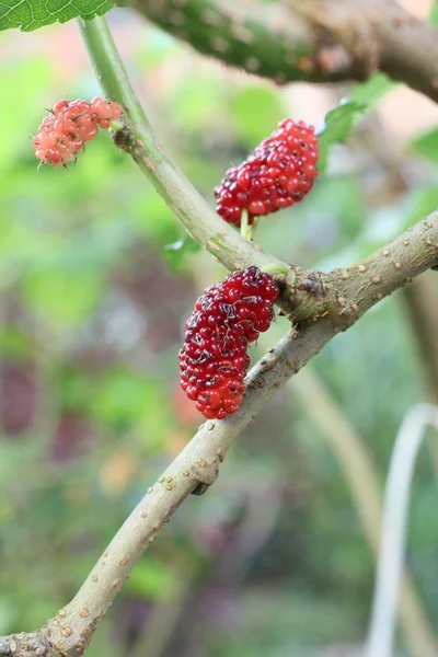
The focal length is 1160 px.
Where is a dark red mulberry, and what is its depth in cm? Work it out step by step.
Pixel: (225, 339)
Endpoints: (199, 410), (252, 266)
Size in the image = √((252 - 199)² + (410 - 266)²) = 153 px
Physical size ≈ 2.7 cm
Distance from the camera = focal length × physical size / size in the image = 1160 × 2.7 / 153 = 20.5 cm
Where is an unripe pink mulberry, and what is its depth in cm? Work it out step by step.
Pixel: (71, 128)
Endpoints: (36, 154), (111, 101)
Size in the image = √((111 - 36)² + (154 - 101)²) = 92 px
Physical size ≈ 1.7 cm
Distance from the camera = focal length × physical size / size in the image = 1160 × 1.7 / 92 = 21.4 cm
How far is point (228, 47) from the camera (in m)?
0.29
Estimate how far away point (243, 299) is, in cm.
19.9
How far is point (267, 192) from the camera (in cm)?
23.9
